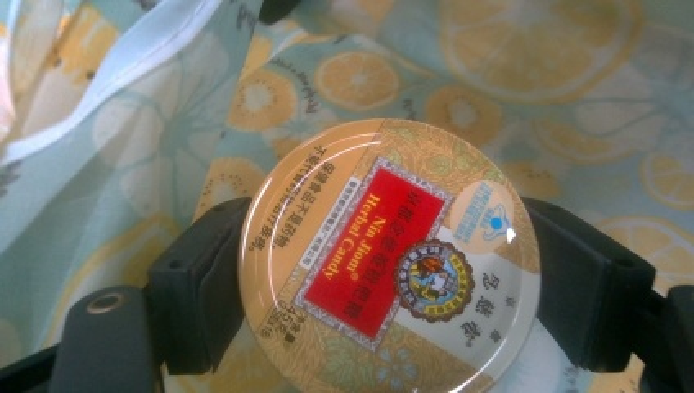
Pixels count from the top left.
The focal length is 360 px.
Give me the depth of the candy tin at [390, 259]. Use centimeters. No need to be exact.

7

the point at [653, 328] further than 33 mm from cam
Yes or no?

yes

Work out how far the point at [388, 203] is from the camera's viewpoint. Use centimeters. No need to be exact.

7

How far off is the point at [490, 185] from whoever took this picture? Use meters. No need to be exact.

0.07

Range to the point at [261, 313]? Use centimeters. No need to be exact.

7

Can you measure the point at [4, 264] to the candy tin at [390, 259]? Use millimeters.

156

